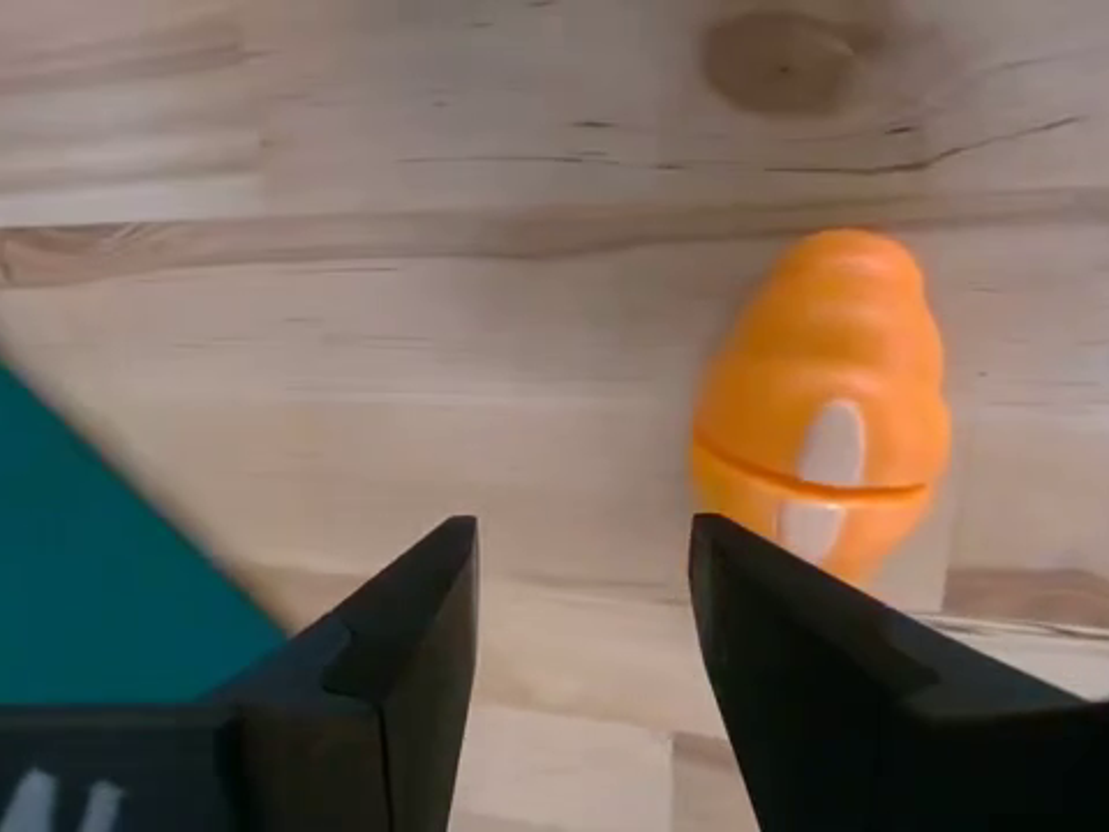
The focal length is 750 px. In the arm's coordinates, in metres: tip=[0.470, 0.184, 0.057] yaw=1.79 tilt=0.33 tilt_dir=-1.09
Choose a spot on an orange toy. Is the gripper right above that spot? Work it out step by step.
Orange toy: pixel (819, 454)
Spot straight below the gripper: (659, 399)
Error right in the picture: about 0.029 m
Error up in the picture: about 0.008 m (measured in the arm's xy plane; from this camera angle, the point appears below the landing spot)
Picture right, in the arm's axes = (cos(yaw), sin(yaw)) = (cos(1.79), sin(1.79)) = (-0.217, 0.976)
Picture up, in the arm's axes = (-sin(yaw), cos(yaw)) = (-0.976, -0.217)
Move = error right * picture right + error up * picture up = 0.029 * (-0.217, 0.976) + 0.008 * (-0.976, -0.217) = (-0.014, 0.027) m
Target = tip + move = (0.470, 0.184) + (-0.014, 0.027) = (0.456, 0.211) m
Length of the move = sqrt((-0.014)^2 + 0.027^2) = 0.030 m
Lined up (within 0.02 m)? 0.030 >= 0.02, so no
